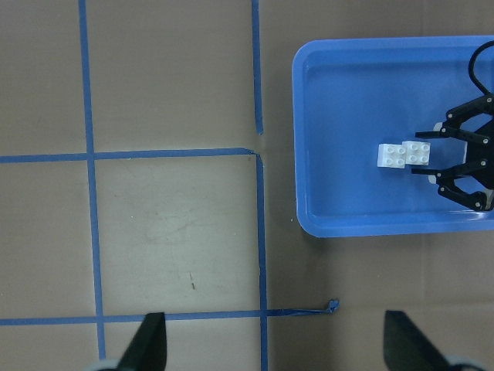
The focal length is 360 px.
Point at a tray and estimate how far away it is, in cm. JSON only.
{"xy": [366, 93], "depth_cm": 51.1}
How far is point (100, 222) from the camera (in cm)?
51.8
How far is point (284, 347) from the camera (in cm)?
53.5
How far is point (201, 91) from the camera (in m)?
0.51
